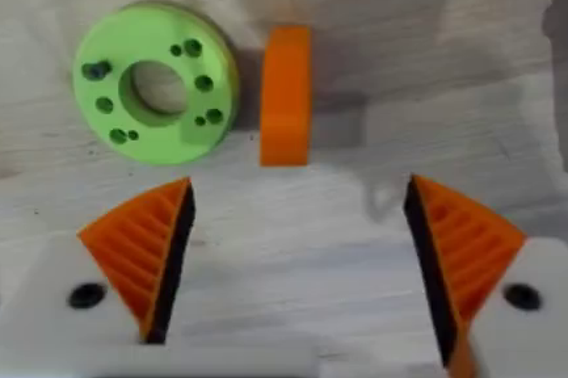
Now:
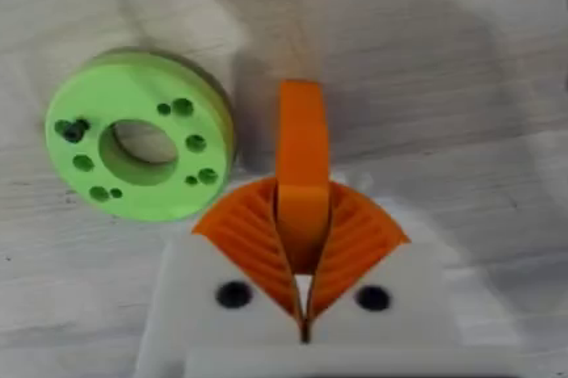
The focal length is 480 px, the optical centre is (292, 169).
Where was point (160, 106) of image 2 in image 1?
[173, 48]
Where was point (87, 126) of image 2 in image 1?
[109, 68]
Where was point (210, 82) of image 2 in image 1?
[218, 30]
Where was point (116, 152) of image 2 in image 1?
[134, 100]
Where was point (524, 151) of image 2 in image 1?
[508, 95]
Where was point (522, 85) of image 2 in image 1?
[501, 29]
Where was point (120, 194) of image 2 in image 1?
[136, 136]
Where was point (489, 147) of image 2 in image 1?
[476, 92]
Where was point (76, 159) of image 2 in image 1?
[99, 101]
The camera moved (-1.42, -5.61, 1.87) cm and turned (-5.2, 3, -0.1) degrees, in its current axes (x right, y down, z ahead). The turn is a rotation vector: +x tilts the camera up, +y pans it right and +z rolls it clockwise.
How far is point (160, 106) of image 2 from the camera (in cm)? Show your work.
Same point in image 1: (173, 48)
Lens distortion: small
With the camera's turn undone = (173, 48) rotated by (5.2, -3, 0.1) degrees = (142, -2)
Shift in y = -2 - 106 = -108 px
Pixels from centre = -2 - 169 = -171 px
Depth = (focal length · move down - pixels from centre · move ahead) / shift = (480 · (-5.61) - (-171) · 1.87) / (-108) = (-2692.8 - (-319.77)) / (-108) = -2373.03 / (-108) = 22.0 cm
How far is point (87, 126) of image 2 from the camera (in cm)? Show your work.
Same point in image 1: (109, 68)
Lens distortion: small
With the camera's turn undone = (109, 68) rotated by (5.2, -3, 0.1) degrees = (75, 18)
Shift in y = 18 - 126 = -108 px
Pixels from centre = 18 - 169 = -151 px
Depth = (focal length · move down - pixels from centre · move ahead) / shift = (480 · (-5.61) - (-151) · 1.87) / (-108) = (-2692.8 - (-282.37)) / (-108) = -2410.43 / (-108) = 22.3 cm
